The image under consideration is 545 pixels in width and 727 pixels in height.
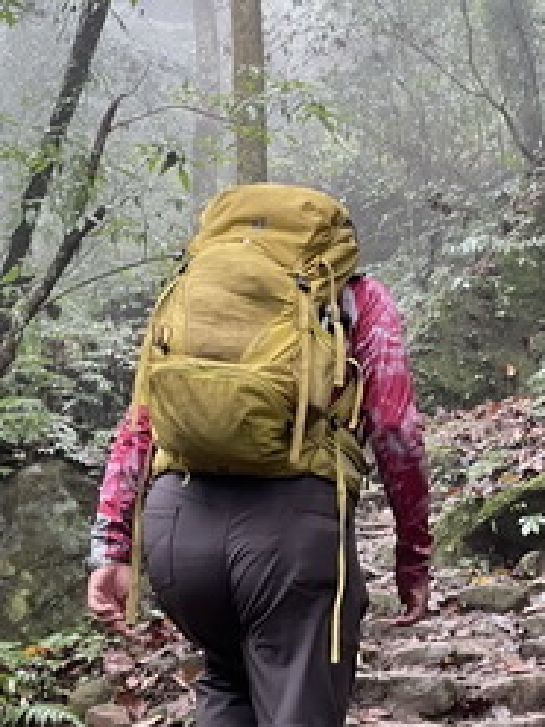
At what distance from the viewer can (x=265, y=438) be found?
2.97 meters

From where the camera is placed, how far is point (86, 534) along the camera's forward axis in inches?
282

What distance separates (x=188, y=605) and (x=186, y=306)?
0.81 m

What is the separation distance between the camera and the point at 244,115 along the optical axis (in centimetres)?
1022

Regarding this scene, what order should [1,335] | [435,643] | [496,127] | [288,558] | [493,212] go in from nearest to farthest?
1. [288,558]
2. [435,643]
3. [1,335]
4. [493,212]
5. [496,127]

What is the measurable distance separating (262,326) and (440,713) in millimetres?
2690

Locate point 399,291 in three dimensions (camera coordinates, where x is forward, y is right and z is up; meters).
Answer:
(17.13, 1.90, 1.04)

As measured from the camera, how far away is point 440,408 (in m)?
12.7

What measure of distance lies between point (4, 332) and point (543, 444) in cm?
447

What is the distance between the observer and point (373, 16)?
22.9 m

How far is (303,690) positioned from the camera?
9.85 feet

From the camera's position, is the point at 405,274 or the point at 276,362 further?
the point at 405,274

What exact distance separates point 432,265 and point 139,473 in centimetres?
1352

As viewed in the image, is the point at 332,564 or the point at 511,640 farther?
the point at 511,640

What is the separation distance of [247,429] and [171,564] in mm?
474

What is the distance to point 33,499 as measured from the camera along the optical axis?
7249 mm

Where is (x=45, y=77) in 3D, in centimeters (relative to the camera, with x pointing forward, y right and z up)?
(2542, -466, 589)

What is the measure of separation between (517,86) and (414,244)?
367 cm

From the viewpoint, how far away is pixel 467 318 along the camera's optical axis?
13.4 meters

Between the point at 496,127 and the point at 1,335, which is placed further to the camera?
the point at 496,127

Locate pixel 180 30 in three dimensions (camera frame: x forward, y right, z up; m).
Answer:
(37.86, -2.78, 10.34)

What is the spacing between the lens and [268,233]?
10.8ft

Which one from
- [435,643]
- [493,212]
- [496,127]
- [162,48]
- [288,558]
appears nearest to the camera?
[288,558]
